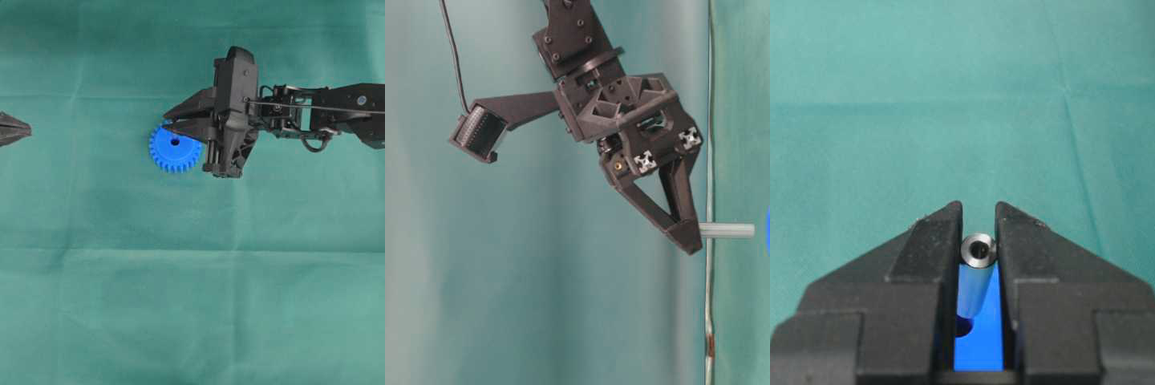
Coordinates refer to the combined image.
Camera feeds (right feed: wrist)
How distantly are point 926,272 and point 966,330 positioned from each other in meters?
0.120

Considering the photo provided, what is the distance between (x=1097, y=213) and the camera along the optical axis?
294 mm

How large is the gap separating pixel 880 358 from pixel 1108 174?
253mm

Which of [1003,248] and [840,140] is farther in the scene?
[840,140]

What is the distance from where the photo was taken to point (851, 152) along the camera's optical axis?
1.029 feet

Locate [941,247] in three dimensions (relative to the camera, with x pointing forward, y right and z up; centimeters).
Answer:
(11.4, -0.4, -1.2)

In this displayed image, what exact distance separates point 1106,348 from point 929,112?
0.267 metres

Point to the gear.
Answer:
[985,341]

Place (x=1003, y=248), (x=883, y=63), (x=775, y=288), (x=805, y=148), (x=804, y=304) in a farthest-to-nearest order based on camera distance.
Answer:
(x=883, y=63) → (x=805, y=148) → (x=775, y=288) → (x=1003, y=248) → (x=804, y=304)

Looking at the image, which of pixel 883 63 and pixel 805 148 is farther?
pixel 883 63

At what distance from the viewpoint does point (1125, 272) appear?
10.0 cm

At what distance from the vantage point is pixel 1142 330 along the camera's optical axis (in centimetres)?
8.0

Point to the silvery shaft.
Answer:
[980, 251]

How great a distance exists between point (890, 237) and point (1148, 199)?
14.9 centimetres

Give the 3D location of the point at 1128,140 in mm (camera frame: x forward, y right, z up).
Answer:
(322, 103, 32)

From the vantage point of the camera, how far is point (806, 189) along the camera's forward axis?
11.80 inches

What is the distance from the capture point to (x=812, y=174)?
0.305 m

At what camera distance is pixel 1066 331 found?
0.080 metres

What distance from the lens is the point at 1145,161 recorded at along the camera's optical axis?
31.4cm
